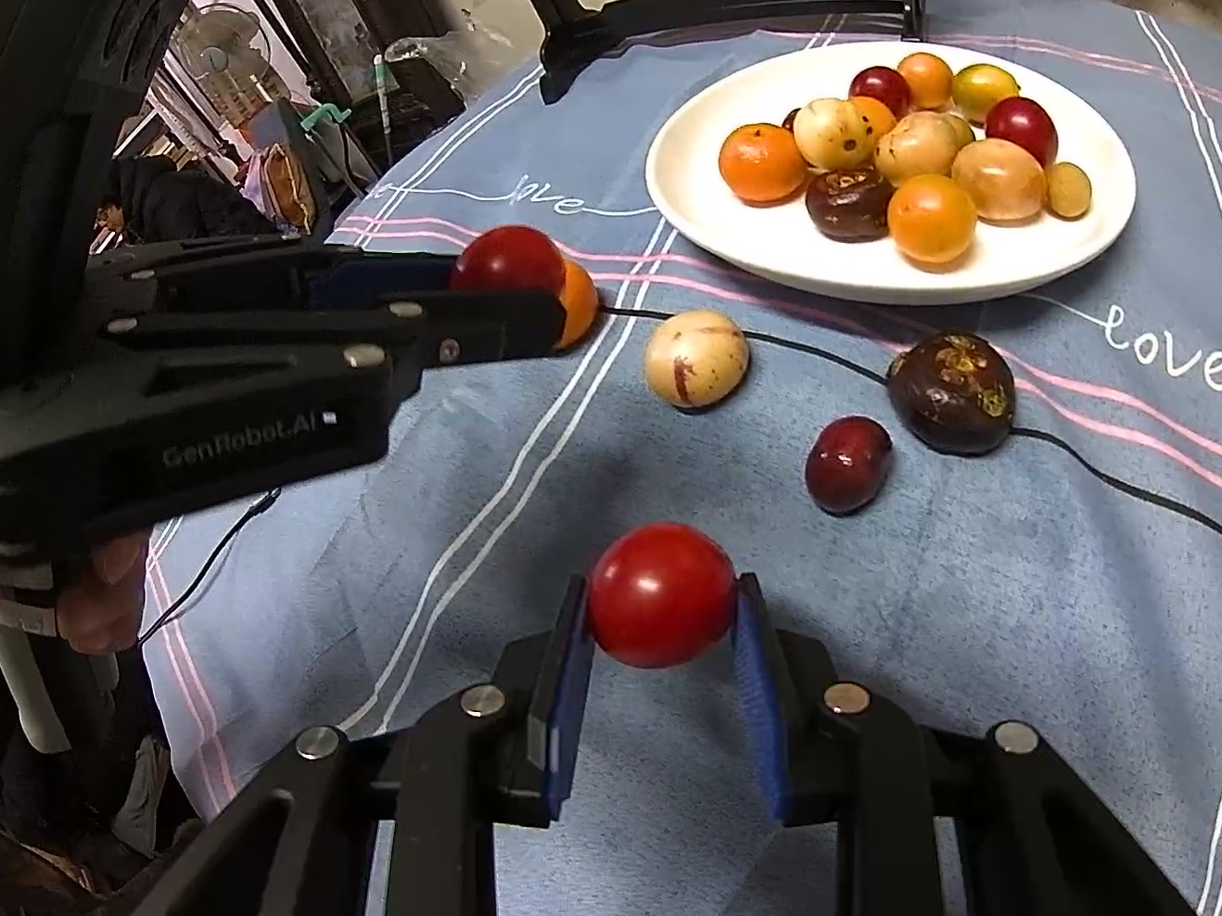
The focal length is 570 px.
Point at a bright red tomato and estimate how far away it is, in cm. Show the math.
Location: (661, 593)
Opposite edges: (588, 595), (735, 595)
Apparent span = 735 - 588 = 147 px
Real span ~ 2.9 cm
Depth = focal length * real span / apparent span = 570 * 2.9 / 147 = 11.2 cm
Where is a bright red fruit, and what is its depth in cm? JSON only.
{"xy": [877, 82], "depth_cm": 25.5}
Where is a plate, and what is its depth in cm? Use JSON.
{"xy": [774, 242], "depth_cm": 25.2}
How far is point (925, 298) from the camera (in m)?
0.189
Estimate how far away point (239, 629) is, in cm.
24.5
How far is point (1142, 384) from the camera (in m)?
0.161
